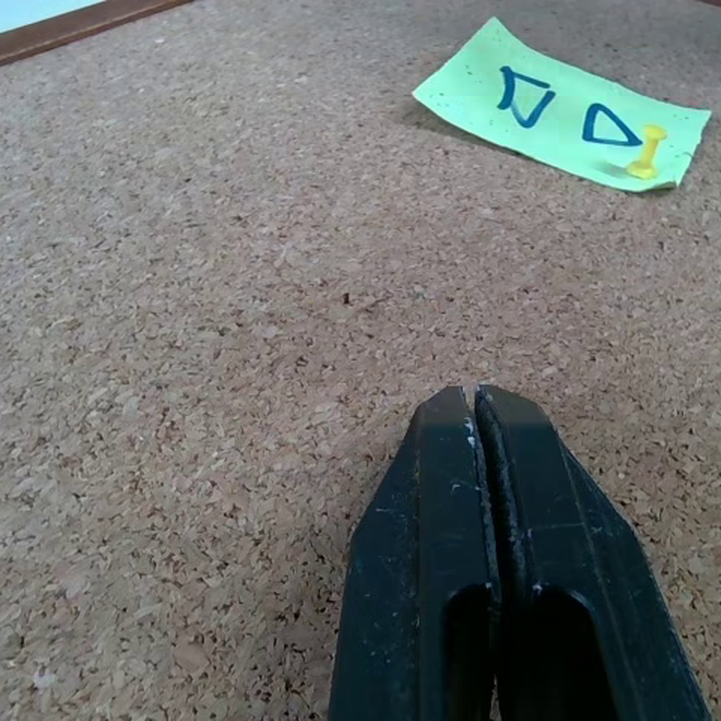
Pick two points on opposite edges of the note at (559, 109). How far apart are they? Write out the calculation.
True span ≈ 7.9 cm
Edge pixels: (448, 61), (688, 165)
Apparent span = √((688 − 448)² + (165 − 61)²) = 262 px
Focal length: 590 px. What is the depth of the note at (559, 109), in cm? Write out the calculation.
Depth = focal length × true span ÷ apparent span = 590 × 7.9 ÷ 262 = 17.8 cm
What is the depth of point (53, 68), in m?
0.183
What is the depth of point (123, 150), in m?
0.156
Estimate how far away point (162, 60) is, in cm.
18.9
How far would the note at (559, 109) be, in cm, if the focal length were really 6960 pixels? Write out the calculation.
Depth = focal length × true span ÷ apparent span = 6960 × 7.9 ÷ 262 = 209.9 cm
